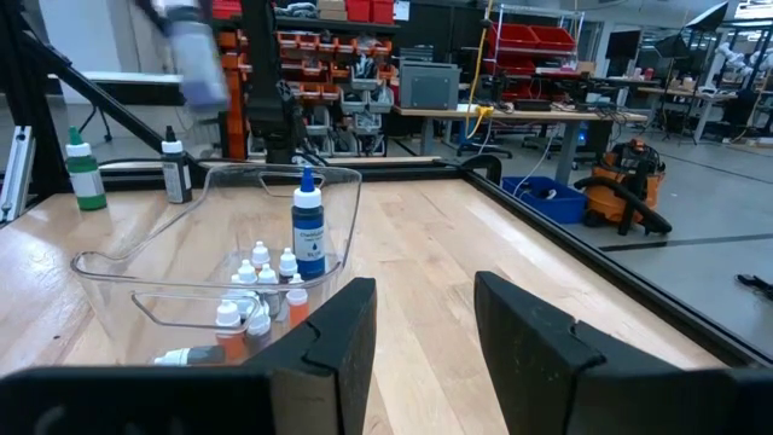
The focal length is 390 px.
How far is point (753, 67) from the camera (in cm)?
446.2
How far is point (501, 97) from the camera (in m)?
2.836
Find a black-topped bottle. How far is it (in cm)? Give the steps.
Location: (173, 157)
Endpoints: (169, 125), (180, 202)
Size in pixels = √((180 - 169)² + (202 - 125)²) = 78 px
Physical size ≈ 11.8 cm
Depth = focal length · physical size / size in pixels = 390 · 11.8 / 78 = 59.0 cm
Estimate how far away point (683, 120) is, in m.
4.846
